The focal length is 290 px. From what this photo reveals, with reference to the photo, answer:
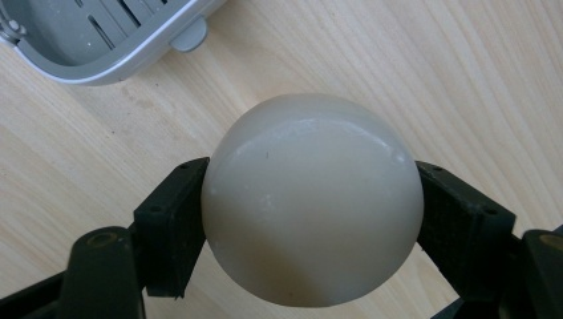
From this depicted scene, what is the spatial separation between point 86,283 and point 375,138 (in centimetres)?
6.9

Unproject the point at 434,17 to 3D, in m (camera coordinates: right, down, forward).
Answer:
(0.100, -0.092, 0.186)

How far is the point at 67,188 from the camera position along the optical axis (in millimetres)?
192

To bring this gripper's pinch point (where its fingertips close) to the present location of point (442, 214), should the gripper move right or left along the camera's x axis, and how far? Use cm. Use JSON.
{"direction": "right", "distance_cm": 3.6}

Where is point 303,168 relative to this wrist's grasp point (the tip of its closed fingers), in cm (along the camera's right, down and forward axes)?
(-0.3, -0.4, -3.8)

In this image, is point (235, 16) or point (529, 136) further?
point (529, 136)

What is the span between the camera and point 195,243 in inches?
3.24

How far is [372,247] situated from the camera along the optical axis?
8.1 cm

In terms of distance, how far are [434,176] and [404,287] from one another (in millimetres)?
196

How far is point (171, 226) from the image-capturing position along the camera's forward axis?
67 millimetres

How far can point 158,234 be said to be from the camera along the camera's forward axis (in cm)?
6.7

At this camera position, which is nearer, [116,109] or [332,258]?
[332,258]

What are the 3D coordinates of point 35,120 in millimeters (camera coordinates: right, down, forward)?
(-153, -24, 179)

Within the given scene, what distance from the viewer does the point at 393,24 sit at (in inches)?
7.26

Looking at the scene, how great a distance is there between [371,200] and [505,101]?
19.5 centimetres

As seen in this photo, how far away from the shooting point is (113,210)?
199 mm

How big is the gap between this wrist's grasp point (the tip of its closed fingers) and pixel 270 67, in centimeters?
9.8

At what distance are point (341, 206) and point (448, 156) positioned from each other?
0.570 feet

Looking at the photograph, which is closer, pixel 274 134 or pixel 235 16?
pixel 274 134

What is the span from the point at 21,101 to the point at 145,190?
0.293 ft

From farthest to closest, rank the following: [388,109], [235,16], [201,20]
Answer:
[388,109] > [235,16] > [201,20]

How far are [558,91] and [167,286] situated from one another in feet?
0.915

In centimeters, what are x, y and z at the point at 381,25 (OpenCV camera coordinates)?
(6.4, -8.5, 18.4)

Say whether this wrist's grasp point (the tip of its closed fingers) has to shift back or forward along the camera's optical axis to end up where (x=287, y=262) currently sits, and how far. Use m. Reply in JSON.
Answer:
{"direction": "back", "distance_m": 0.030}

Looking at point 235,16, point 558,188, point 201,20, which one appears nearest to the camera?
point 201,20

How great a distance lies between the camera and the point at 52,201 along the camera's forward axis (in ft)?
0.635

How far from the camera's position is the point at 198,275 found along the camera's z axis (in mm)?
219
